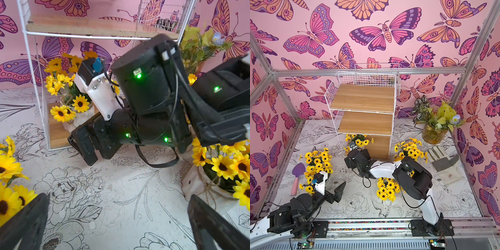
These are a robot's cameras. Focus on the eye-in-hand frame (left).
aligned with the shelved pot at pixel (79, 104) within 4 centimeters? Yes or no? no
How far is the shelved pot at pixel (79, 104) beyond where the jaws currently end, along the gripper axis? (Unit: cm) 23
